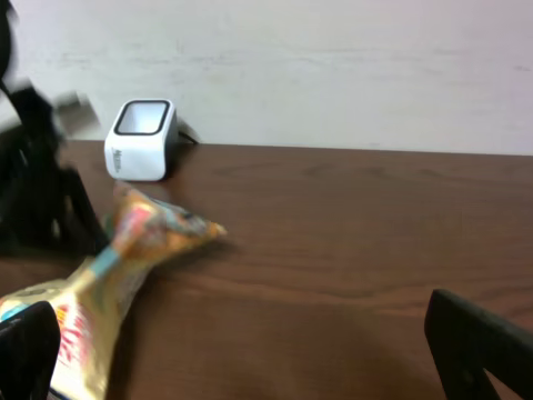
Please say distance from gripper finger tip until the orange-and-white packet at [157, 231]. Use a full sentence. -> The orange-and-white packet at [157, 231] is located 227 millimeters from the end effector's fingertips.
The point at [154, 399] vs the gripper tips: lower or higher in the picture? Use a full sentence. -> In the picture, the point at [154, 399] appears lower than the gripper tips.
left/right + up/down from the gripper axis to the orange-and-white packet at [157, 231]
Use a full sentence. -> The sideways and vertical offset from the gripper's axis to the orange-and-white packet at [157, 231] is 68 millimeters to the left and 84 millimeters down.
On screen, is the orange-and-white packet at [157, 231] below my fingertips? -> No.
